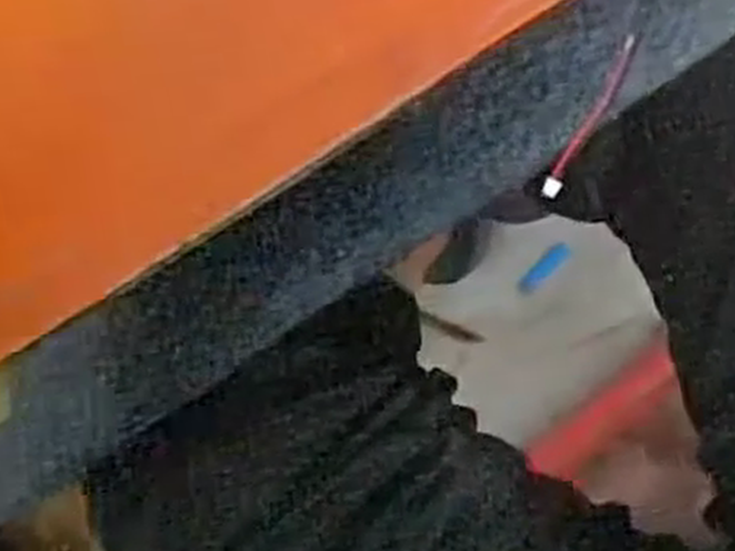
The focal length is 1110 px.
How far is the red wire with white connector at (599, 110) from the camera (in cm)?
34.6
